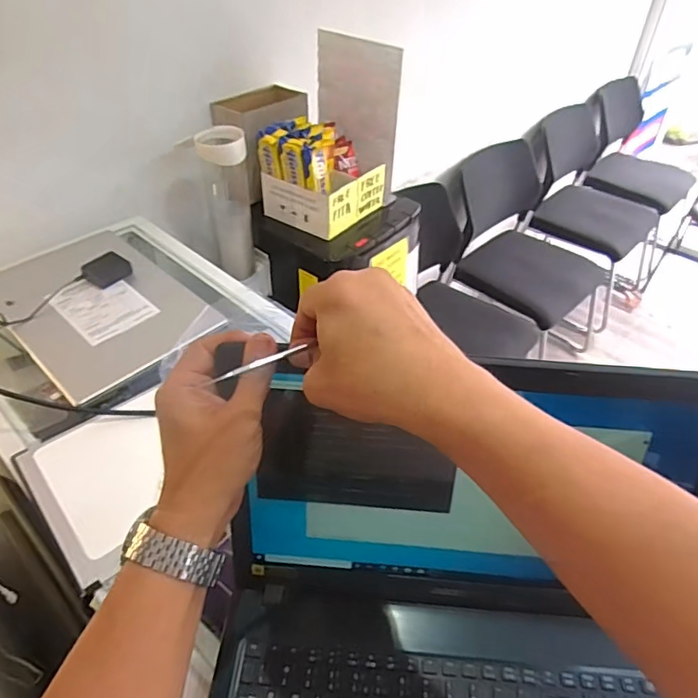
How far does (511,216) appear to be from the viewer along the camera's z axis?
2.18m

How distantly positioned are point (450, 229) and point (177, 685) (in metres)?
1.69

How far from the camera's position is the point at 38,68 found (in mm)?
969

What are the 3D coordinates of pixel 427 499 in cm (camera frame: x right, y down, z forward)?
(6.3, 12.0, 41.8)

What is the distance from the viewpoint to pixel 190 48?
1.15 metres

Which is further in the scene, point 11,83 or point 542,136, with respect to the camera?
point 542,136

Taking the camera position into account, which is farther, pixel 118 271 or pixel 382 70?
pixel 382 70

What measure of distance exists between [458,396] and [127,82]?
113.9 cm

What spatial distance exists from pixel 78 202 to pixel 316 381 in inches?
37.14

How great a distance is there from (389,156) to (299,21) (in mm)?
437

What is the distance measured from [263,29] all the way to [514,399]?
1236 mm

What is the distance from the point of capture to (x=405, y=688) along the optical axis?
0.42 meters

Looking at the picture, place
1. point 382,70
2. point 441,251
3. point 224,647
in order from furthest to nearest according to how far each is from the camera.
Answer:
point 441,251 > point 382,70 > point 224,647

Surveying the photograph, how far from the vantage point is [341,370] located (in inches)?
11.48

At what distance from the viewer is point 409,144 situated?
1.73 m

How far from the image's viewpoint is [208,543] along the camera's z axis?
335mm

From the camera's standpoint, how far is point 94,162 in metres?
1.06

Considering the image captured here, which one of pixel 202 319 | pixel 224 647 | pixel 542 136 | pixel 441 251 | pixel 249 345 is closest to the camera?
pixel 249 345

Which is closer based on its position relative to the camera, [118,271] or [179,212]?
[118,271]

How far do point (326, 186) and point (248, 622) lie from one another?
2.553 feet

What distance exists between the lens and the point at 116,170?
1097 millimetres

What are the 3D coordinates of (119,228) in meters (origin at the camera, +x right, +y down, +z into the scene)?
(-0.408, -0.215, 0.933)

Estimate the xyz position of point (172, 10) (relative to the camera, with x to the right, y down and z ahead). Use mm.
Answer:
(-375, -719, 1114)
